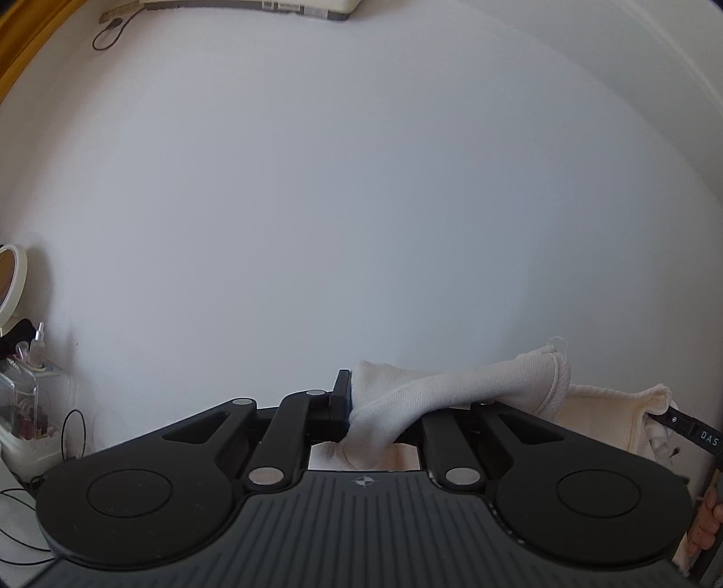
closest to lens, point (452, 152) or point (214, 314): point (214, 314)
Euclidean point (358, 184)–point (159, 195): 45.1 centimetres
point (159, 195) distance from lens: 63.4 centimetres
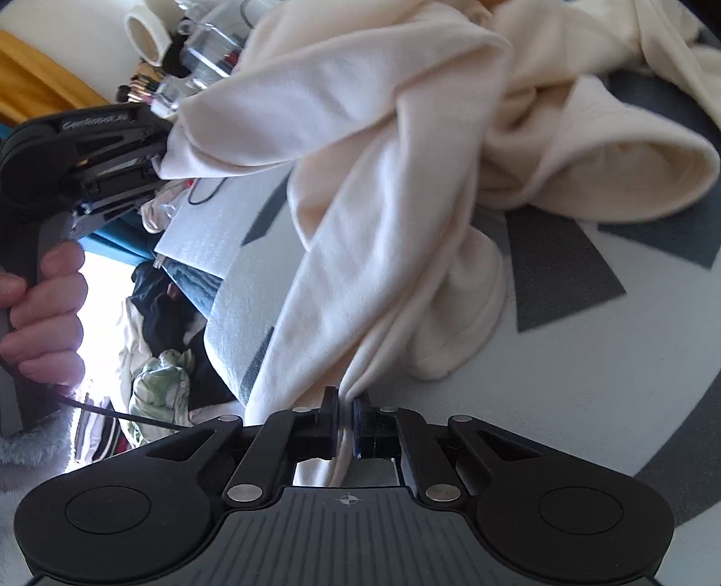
closest to lens, point (119, 153) or point (196, 370): point (119, 153)
Euclidean point (597, 457)–point (196, 370): 82.9 centimetres
point (560, 182) distance from lens: 14.7 centimetres
